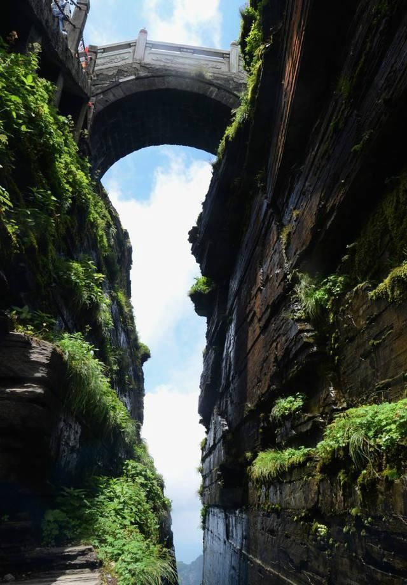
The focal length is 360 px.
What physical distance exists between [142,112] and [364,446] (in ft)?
51.9

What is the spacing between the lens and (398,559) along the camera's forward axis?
2529 millimetres

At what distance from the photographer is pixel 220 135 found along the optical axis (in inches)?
625

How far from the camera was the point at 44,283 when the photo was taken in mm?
5922

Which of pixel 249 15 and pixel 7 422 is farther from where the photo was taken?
pixel 249 15

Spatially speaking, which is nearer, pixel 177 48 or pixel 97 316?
pixel 97 316

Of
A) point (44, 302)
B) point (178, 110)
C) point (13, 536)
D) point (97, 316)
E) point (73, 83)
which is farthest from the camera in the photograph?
point (178, 110)

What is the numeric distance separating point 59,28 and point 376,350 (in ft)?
36.6

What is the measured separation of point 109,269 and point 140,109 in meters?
8.14

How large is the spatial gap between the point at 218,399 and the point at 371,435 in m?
8.96

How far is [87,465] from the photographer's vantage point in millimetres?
6406

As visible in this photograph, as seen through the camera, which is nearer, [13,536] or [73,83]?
[13,536]

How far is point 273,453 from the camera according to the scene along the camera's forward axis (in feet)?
17.9

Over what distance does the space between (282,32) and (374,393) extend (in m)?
6.80

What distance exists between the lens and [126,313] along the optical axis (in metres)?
13.8

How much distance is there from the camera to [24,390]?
176 inches

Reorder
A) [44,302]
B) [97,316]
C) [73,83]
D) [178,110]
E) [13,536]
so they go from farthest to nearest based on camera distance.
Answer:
[178,110]
[73,83]
[97,316]
[44,302]
[13,536]

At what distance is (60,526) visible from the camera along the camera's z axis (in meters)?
4.58

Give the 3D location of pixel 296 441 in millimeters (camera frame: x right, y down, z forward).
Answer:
(1238, 1995, 4812)

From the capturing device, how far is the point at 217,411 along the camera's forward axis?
11.2 meters

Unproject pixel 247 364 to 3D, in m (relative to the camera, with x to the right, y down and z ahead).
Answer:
(0.96, 1.55, 7.77)

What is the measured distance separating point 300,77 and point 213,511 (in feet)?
36.5

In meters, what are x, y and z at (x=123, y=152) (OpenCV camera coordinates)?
(-3.64, -6.36, 16.39)
